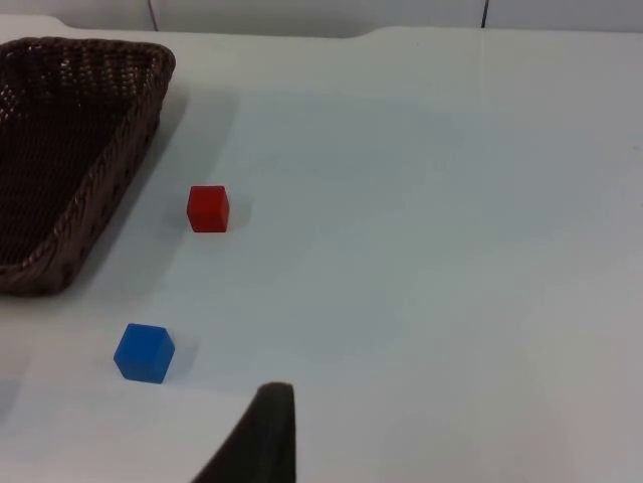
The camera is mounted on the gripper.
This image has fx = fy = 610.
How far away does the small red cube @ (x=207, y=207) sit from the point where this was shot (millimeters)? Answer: 515 millimeters.
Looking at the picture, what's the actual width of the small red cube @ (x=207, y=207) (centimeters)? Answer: 3.7 centimeters.
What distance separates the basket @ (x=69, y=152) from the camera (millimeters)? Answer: 594 millimeters.
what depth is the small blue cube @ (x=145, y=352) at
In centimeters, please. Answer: 42.4 centimeters.
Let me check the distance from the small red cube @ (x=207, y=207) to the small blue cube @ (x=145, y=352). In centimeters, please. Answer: 14.4 centimeters.
